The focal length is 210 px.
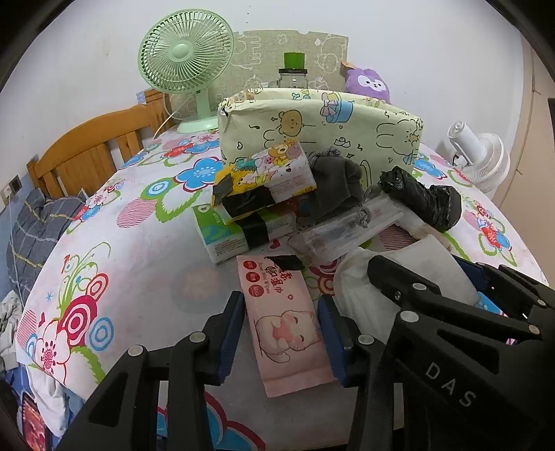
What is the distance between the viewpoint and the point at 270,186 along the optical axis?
5.40 inches

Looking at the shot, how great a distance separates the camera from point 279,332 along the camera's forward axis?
0.348 feet

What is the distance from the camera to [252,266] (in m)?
0.136

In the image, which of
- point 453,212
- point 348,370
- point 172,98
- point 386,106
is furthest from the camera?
point 172,98

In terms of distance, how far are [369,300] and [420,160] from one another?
365 millimetres

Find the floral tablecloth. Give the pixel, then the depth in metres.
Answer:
[138, 243], 0.175 metres

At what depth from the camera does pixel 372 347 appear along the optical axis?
7.0cm

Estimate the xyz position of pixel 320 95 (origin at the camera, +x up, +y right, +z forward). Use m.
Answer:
(0.218, 0.061, 0.258)

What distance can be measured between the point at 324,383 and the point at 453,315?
71 mm

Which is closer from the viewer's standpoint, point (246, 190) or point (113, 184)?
point (246, 190)

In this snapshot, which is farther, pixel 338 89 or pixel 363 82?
pixel 338 89

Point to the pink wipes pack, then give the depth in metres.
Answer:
(284, 322), 0.110 metres

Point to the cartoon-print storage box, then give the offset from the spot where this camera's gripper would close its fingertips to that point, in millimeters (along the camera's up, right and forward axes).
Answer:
[319,135], offset (129, 36, 40)

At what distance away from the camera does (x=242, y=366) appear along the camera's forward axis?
0.105 m

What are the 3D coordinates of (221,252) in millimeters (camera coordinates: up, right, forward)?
(-7, -42, 151)

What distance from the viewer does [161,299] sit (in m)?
0.134

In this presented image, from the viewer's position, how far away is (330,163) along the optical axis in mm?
146

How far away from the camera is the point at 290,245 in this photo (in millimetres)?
168

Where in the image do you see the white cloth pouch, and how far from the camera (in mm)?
[430,263], 109 mm

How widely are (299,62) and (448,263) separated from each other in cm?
53.7

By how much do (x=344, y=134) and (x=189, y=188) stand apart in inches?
7.38
